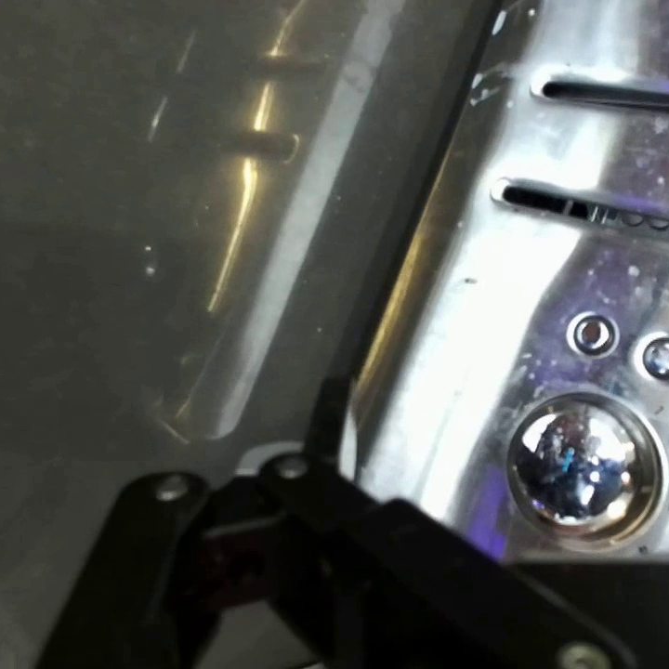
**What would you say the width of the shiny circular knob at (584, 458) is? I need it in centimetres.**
Close to 3.8 centimetres.

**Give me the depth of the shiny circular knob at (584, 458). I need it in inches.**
Maybe 6.8 inches.

